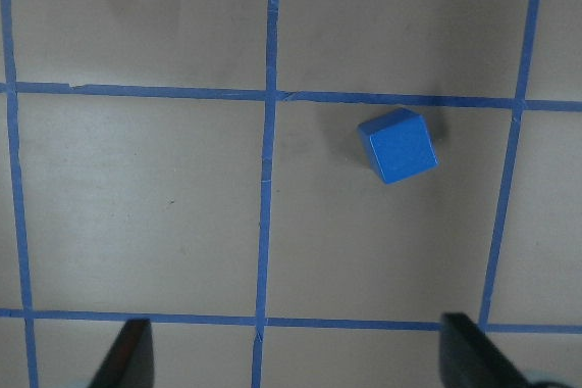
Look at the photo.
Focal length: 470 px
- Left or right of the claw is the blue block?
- right
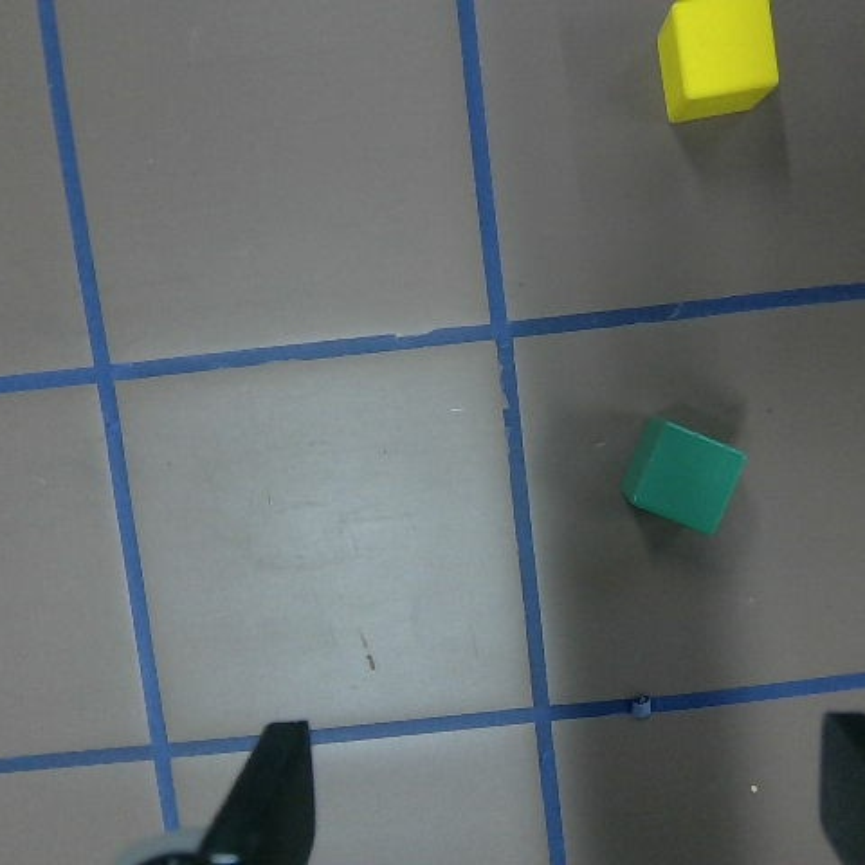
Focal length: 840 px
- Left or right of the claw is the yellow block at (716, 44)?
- right
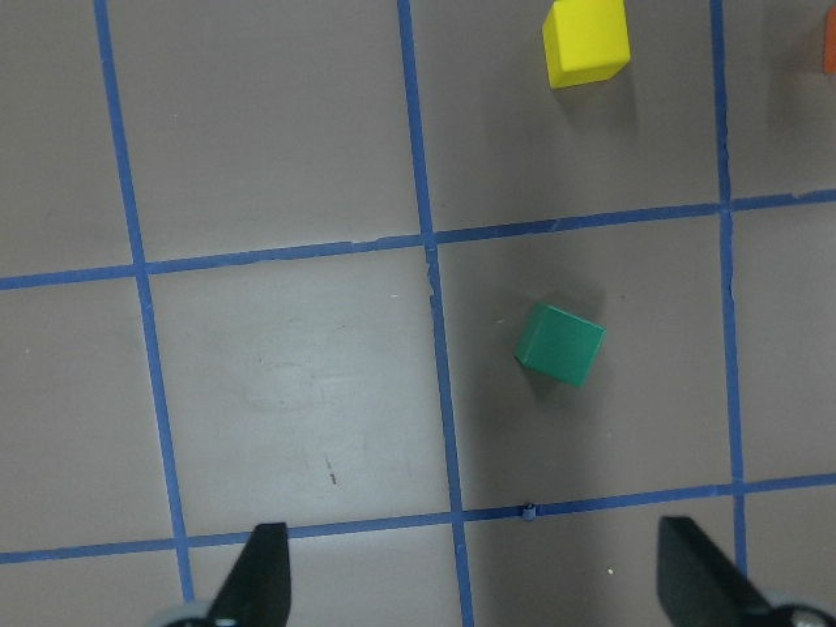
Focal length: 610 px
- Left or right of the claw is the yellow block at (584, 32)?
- right
